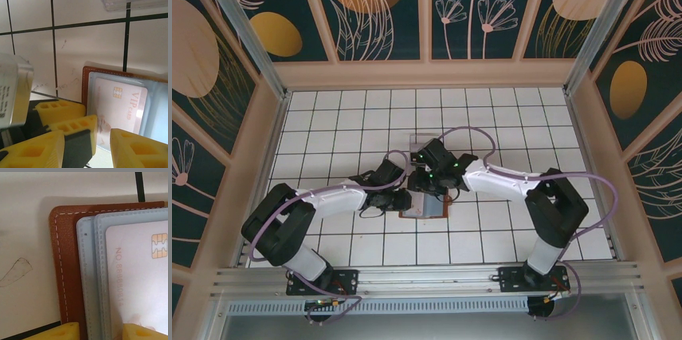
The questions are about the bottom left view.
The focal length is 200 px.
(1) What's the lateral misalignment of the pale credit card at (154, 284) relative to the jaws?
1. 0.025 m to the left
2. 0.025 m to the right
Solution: 2. 0.025 m to the right
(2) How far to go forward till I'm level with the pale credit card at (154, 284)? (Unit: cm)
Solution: 1.1 cm
